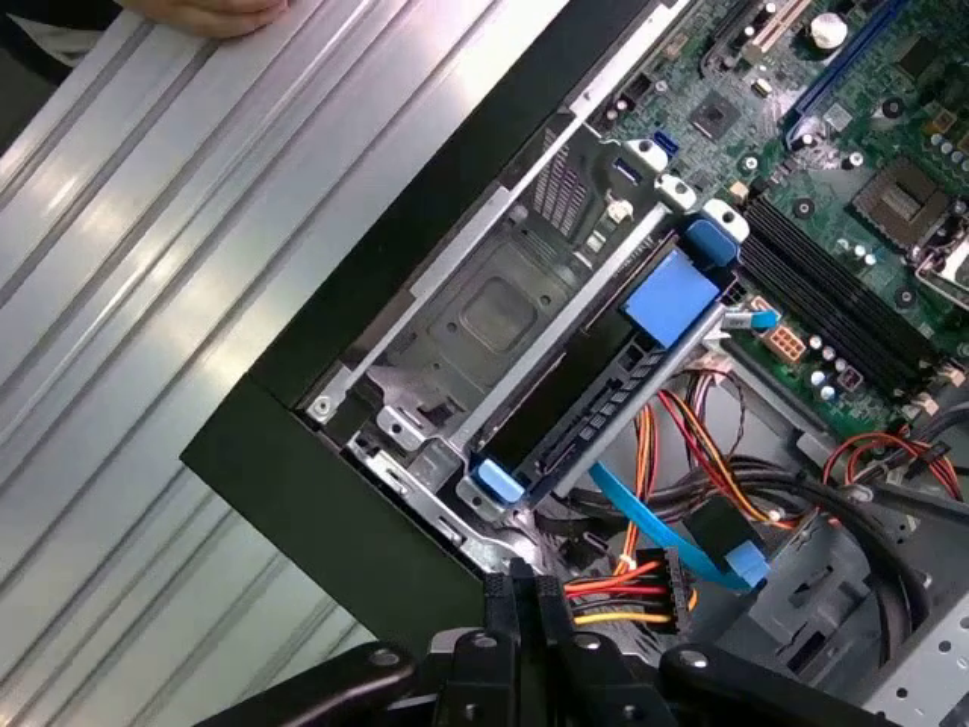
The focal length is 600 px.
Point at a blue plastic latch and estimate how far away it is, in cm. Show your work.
Location: (492, 477)
Edge pixels: (480, 464), (517, 502)
Size in pixels = sqrt((517 - 480)^2 + (502 - 464)^2) = 53 px
Actual size: about 1.7 cm
Depth = focal length * actual size / size in pixels = 600 * 1.7 / 53 = 19.2 cm
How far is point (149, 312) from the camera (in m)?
0.369
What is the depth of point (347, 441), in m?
0.190
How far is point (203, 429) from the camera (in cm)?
18.8
